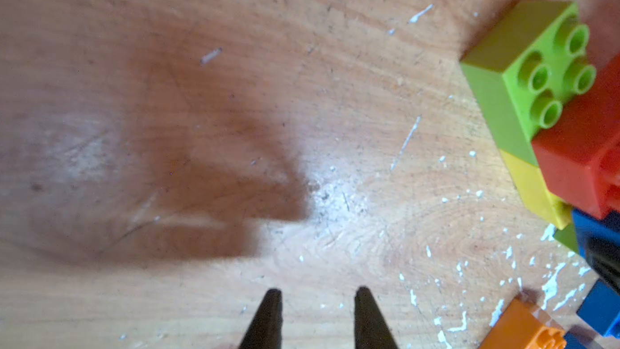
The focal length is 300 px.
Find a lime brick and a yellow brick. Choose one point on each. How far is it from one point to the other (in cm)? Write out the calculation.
Lime brick: pixel (528, 69), depth ≈ 9.8 cm
Yellow brick: pixel (540, 201), depth ≈ 14.0 cm
Gap across the image ≈ 6.1 cm
Depth gap = 14.0 - 9.8 = 4.2 cm
Distance = √(gap across the image² + depth gap²) = √(6.1² + 4.2²) = 7.4 cm
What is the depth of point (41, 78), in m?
0.070
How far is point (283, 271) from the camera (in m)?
0.116
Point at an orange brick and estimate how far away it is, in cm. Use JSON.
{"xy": [525, 337], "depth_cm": 17.8}
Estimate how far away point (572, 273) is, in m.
0.209
